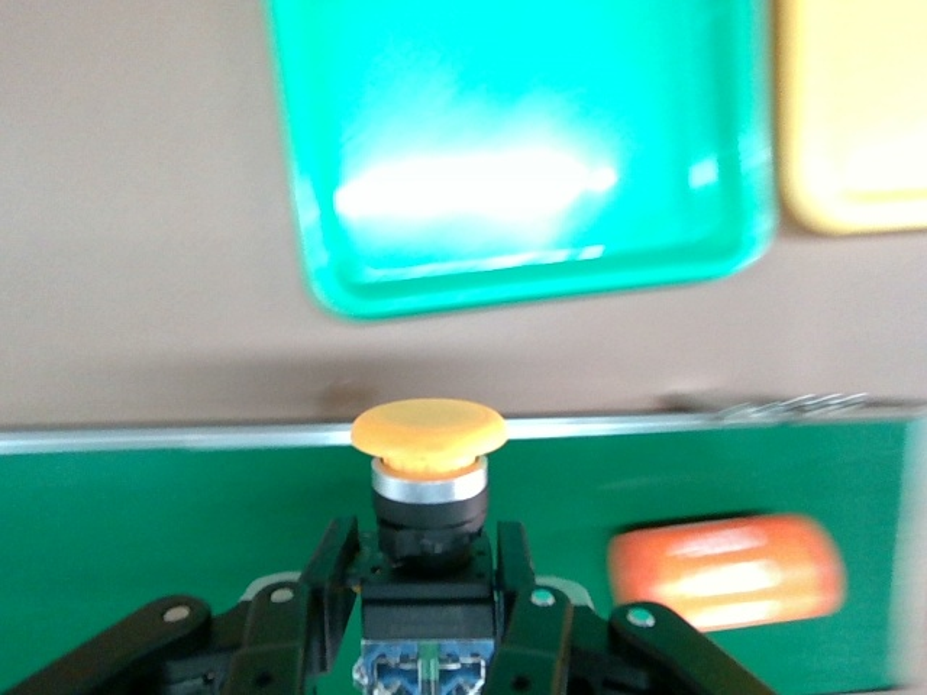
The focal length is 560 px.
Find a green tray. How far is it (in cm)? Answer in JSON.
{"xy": [494, 151], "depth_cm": 31.4}
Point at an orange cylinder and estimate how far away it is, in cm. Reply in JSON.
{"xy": [751, 571], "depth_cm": 27.3}
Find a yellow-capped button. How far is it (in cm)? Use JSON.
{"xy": [426, 437], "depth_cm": 13.7}
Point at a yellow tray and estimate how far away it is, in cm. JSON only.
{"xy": [850, 54], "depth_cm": 32.6}
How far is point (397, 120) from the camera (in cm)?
30.6
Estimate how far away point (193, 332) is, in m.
0.311
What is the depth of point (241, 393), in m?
0.318
